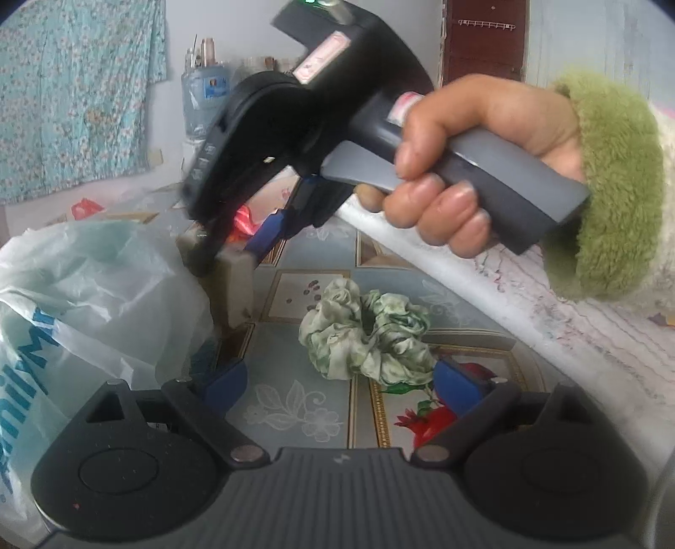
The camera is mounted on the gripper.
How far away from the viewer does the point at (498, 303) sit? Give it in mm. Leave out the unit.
214
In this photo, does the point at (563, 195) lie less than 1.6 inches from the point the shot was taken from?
No
